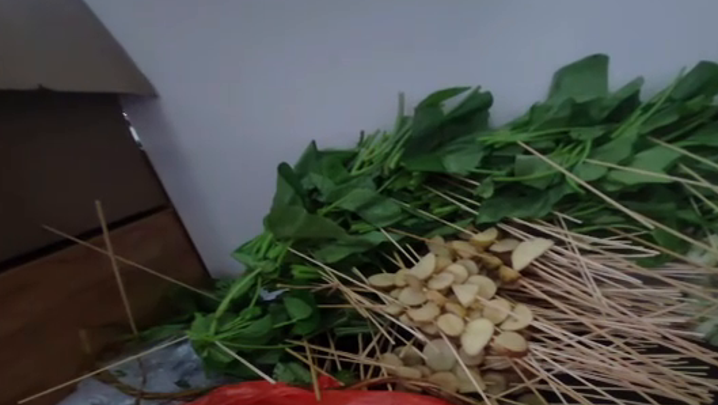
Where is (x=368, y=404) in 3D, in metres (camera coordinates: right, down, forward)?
(0.004, 0.204, 0.292)

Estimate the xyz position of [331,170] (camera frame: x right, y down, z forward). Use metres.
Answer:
(-0.029, -0.043, 0.531)

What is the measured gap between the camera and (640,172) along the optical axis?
403mm

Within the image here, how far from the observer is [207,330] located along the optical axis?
454mm

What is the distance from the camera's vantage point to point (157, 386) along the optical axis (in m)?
0.431

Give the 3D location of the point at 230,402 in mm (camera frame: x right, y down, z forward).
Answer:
(-113, 217, 324)

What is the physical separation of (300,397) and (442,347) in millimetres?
152

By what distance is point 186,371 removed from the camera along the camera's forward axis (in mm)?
463

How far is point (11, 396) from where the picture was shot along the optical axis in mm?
396

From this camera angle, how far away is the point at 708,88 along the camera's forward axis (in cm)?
43.8

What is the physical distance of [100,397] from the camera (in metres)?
0.423

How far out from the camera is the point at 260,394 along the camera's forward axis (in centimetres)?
32.6

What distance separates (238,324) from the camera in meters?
0.468
